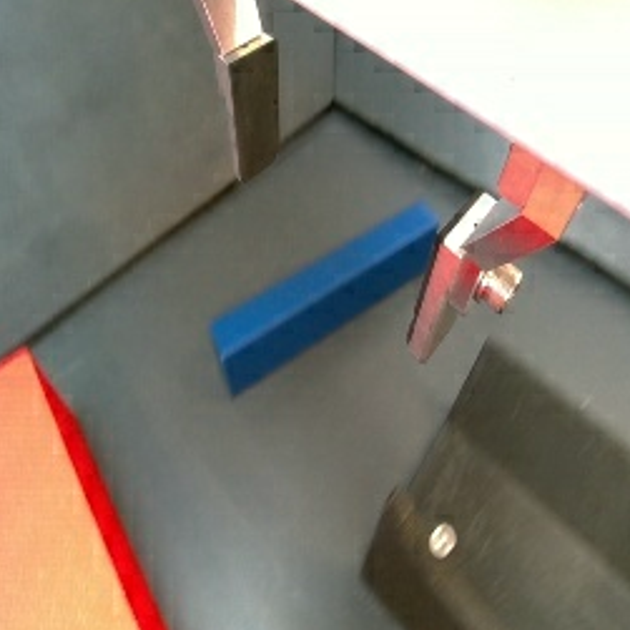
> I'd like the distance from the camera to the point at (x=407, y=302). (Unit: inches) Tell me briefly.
Estimated at 10.3 inches.
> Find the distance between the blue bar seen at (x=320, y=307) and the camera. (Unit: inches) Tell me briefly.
It's 8.9 inches away.
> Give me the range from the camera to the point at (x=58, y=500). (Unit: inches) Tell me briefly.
5.7 inches from the camera.
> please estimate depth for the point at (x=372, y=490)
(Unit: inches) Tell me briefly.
7.9 inches, roughly.
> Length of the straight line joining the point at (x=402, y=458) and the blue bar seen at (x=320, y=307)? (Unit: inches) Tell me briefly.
My estimate is 3.0 inches.
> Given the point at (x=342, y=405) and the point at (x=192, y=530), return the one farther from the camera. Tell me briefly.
The point at (x=342, y=405) is the farther one.
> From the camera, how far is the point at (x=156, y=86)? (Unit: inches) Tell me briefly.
10.8 inches from the camera.
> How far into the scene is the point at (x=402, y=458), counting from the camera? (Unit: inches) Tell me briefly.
8.3 inches, roughly.
